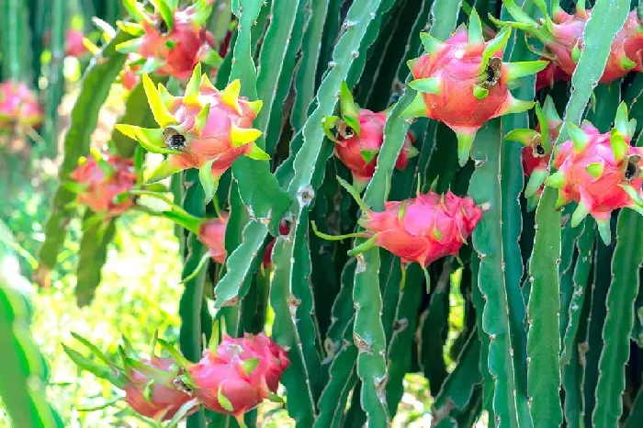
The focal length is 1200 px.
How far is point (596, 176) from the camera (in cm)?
117.5
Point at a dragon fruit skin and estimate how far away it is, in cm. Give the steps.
Pixel: (467, 82)
Opposite edges: (406, 117), (509, 36)
Apparent size = √((509 − 406)² + (117 − 36)²) = 131 px
True size ≈ 13.5 cm
Depth = focal length × true size / apparent size = 1200 × 13.5 / 131 = 123.7 cm
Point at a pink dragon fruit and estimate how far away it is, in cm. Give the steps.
Pixel: (416, 226)
Opposite edges: (315, 231), (479, 220)
Apparent size = √((479 − 315)² + (231 − 220)²) = 164 px
True size ≈ 17.6 cm
Depth = focal length × true size / apparent size = 1200 × 17.6 / 164 = 128.8 cm
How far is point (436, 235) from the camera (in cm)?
126.7
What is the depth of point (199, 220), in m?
1.504
